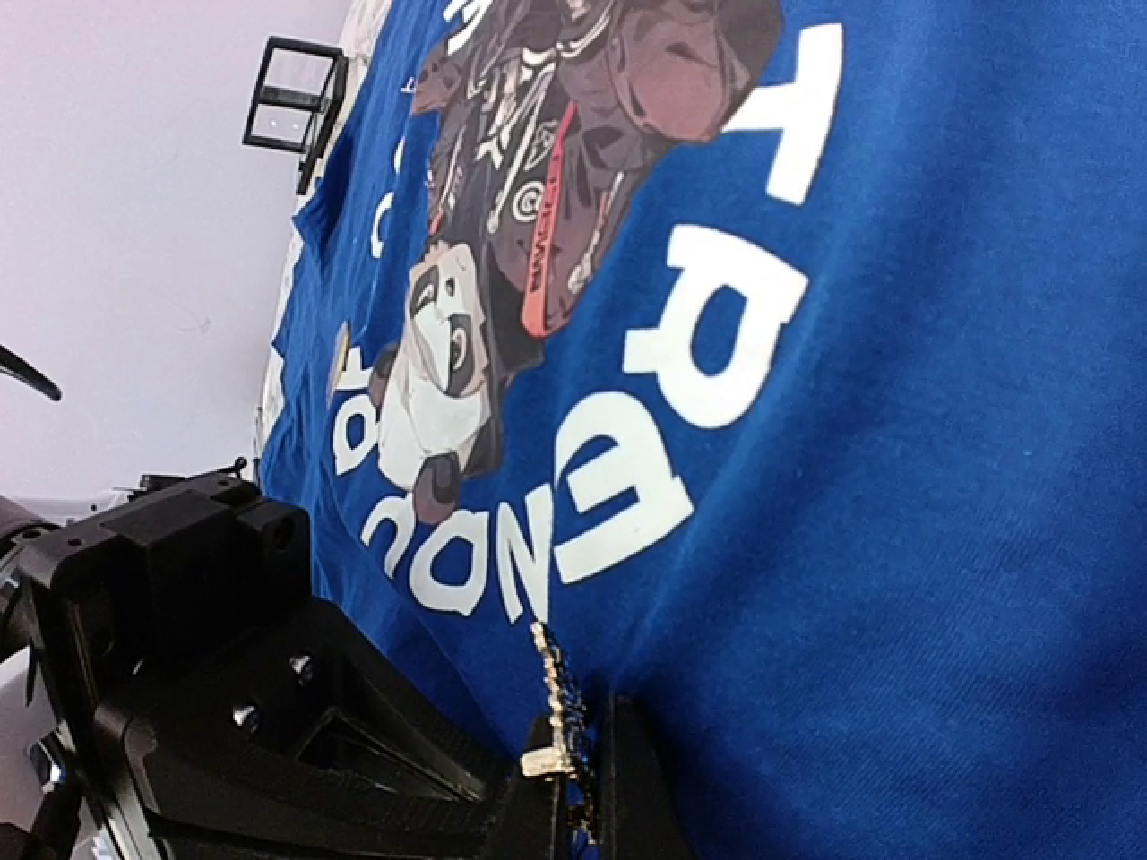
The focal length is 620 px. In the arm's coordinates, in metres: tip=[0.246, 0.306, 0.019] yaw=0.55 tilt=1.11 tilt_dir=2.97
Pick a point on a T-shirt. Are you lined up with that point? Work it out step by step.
T-shirt: at (710, 341)
Spot straight below the gripper: (605, 730)
Gap right in the image ≈ 0.026 m
Gap up in the image ≈ 0.061 m
Image right, in the arm's axes = (cos(yaw), sin(yaw)) = (cos(0.55), sin(0.55)) = (0.853, 0.523)
Image up, in the arm's axes = (-sin(yaw), cos(yaw)) = (-0.523, 0.853)
Move = gap right * image right + gap up * image up = 0.026 * (0.853, 0.523) + 0.061 * (-0.523, 0.853) = (-0.010, 0.066) m
New position = tip + move = (0.246, 0.306) + (-0.010, 0.066) = (0.236, 0.372) m
Length of the move = sqrt((-0.010)^2 + 0.066^2) = 0.067 m
Lined up (within 0.02 m)? 0.067 >= 0.02, so no
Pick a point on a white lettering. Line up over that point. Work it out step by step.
White lettering: at (714, 260)
Spot straight below the gripper: (605, 730)
Gap right in the image ≈ 0.028 m
Gap up in the image ≈ 0.074 m
Image right, in the arm's axes = (cos(yaw), sin(yaw)) = (cos(0.55), sin(0.55)) = (0.853, 0.523)
Image up, in the arm's axes = (-sin(yaw), cos(yaw)) = (-0.523, 0.853)
Move = gap right * image right + gap up * image up = 0.028 * (0.853, 0.523) + 0.074 * (-0.523, 0.853) = (-0.015, 0.078) m
New position = tip + move = (0.246, 0.306) + (-0.015, 0.078) = (0.231, 0.384) m
Length of the move = sqrt((-0.015)^2 + 0.078^2) = 0.079 m
Lined up to begin with (within 0.02 m)? 0.079 >= 0.02, so no
